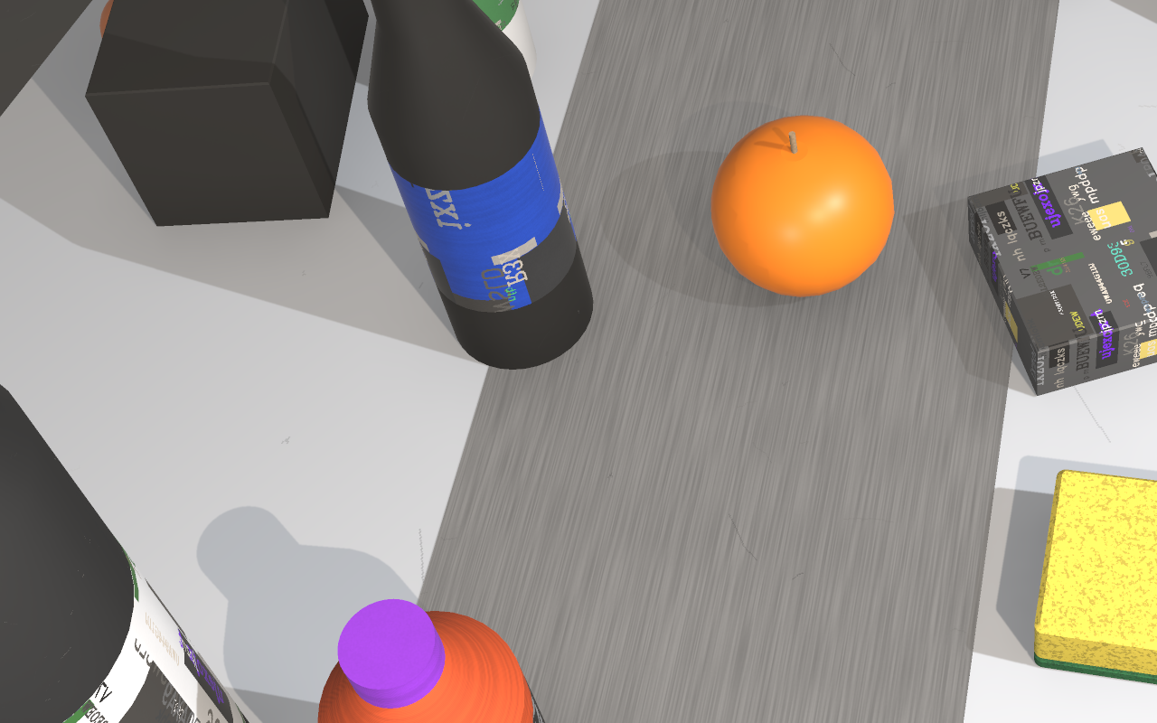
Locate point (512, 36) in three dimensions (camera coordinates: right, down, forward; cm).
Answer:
(-3.0, -14.4, 88.8)

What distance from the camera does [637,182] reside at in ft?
2.847

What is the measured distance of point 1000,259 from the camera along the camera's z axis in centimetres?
77.2

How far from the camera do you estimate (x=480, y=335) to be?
0.807 m

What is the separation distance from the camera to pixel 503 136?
0.717 m

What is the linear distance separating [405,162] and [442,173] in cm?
1.5

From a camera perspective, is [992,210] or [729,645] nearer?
[729,645]

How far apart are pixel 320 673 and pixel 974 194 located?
1.039 feet

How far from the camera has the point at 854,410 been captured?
78.0 centimetres

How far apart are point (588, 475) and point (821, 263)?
0.123 meters

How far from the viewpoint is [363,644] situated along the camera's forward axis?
1.960ft

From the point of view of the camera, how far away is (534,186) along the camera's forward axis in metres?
0.747

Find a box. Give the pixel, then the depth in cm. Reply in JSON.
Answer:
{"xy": [229, 104], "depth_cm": 83.0}

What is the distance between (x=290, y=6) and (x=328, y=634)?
26.9 centimetres

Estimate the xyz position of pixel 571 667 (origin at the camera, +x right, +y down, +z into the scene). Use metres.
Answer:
(-0.002, 0.113, 0.738)

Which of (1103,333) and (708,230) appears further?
(708,230)

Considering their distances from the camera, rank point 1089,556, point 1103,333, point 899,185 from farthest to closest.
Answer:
point 899,185 > point 1103,333 > point 1089,556

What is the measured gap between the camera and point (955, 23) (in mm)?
888
